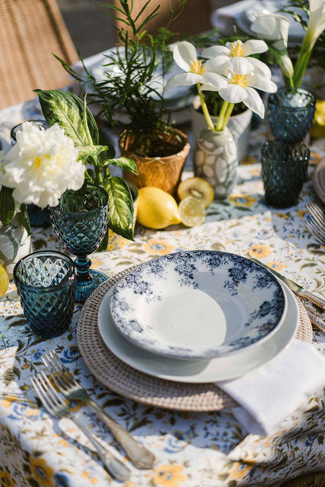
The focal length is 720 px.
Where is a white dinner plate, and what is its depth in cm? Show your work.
Location: (197, 367)
Opposite edges: (111, 351), (288, 343)
Apparent span = √((288 − 111)² + (351 − 343)²) = 177 px
Physical span ≈ 22.8 cm
Depth = focal length × physical span / apparent span = 720 × 22.8 / 177 = 92.7 cm
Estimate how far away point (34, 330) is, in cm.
102.1
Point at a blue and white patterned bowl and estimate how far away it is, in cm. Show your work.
Location: (198, 304)
Opposite edges: (111, 307), (285, 301)
Apparent span = √((285 − 111)² + (307 − 301)²) = 174 px
Physical span ≈ 24.4 cm
Depth = focal length × physical span / apparent span = 720 × 24.4 / 174 = 101.0 cm
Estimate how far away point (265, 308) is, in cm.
97.2
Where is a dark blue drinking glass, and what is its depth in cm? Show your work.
Location: (82, 232)
Opposite edges: (81, 186), (84, 301)
Apparent span = √((84 − 81)² + (301 − 186)²) = 115 px
Physical span ≈ 16.8 cm
Depth = focal length × physical span / apparent span = 720 × 16.8 / 115 = 105.2 cm
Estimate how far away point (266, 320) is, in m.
0.951
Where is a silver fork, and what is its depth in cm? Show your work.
Location: (114, 427)
Opposite edges: (42, 357), (151, 467)
Apparent span = √((151 − 42)² + (467 − 357)²) = 155 px
Physical span ≈ 19.0 cm
Depth = focal length × physical span / apparent span = 720 × 19.0 / 155 = 88.3 cm
